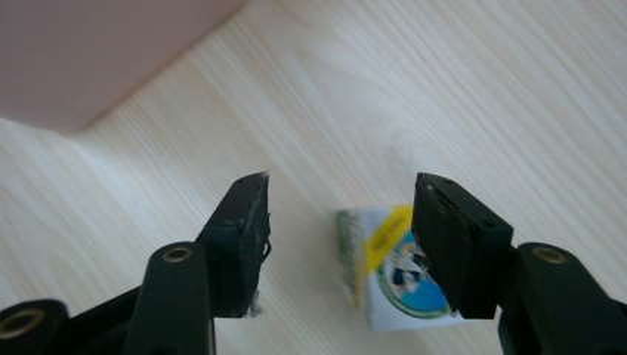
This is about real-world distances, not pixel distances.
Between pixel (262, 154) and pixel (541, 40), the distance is 19 cm.
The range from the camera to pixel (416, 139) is 19 cm.
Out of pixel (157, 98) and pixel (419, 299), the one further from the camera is pixel (157, 98).
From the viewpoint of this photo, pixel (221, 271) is 7 cm away.
